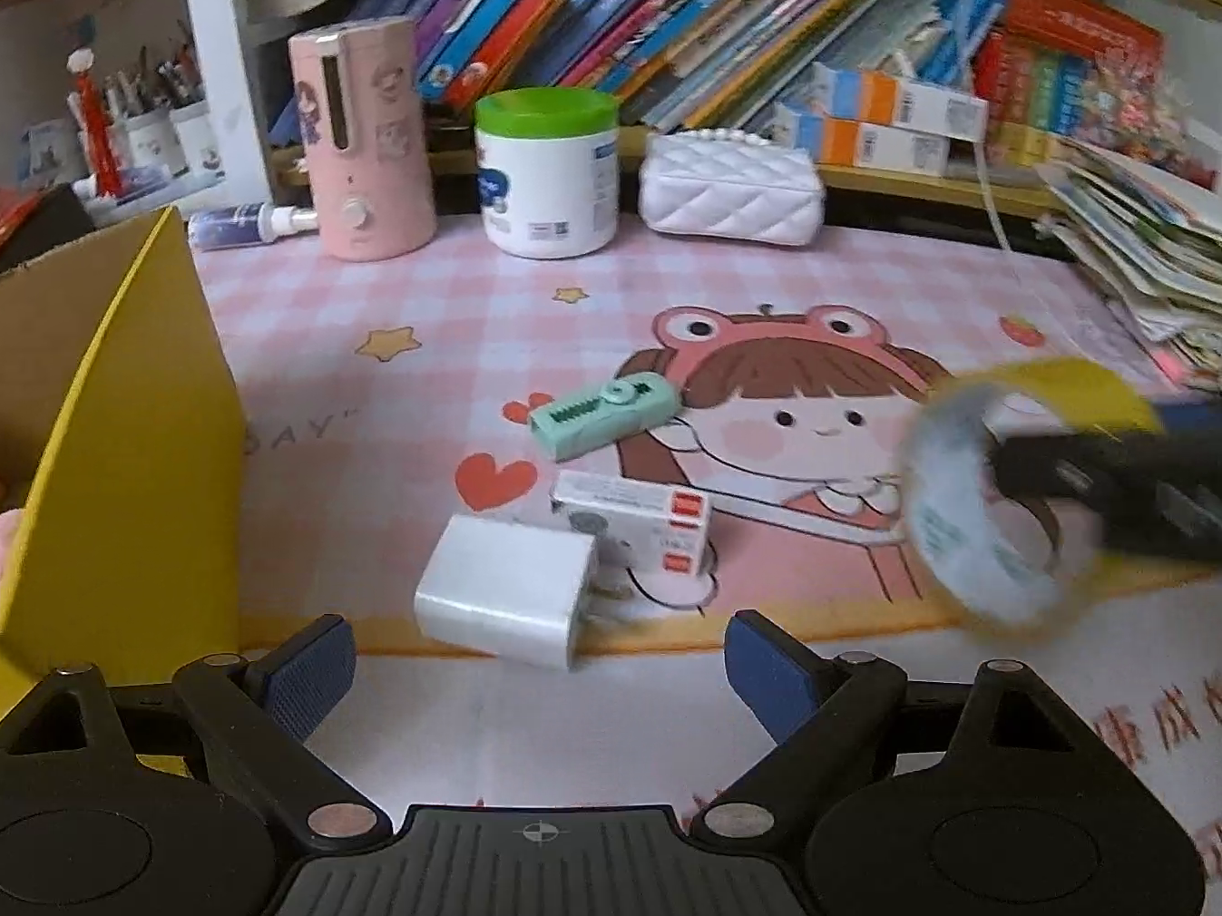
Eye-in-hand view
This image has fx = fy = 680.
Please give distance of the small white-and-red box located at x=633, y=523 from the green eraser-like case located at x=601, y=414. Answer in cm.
7.1
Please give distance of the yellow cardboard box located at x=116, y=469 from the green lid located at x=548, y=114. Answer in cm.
31.4
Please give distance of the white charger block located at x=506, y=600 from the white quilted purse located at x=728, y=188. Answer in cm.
32.0
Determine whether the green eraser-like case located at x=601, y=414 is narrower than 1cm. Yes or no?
No
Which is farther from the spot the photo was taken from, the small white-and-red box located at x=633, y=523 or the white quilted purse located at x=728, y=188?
white quilted purse
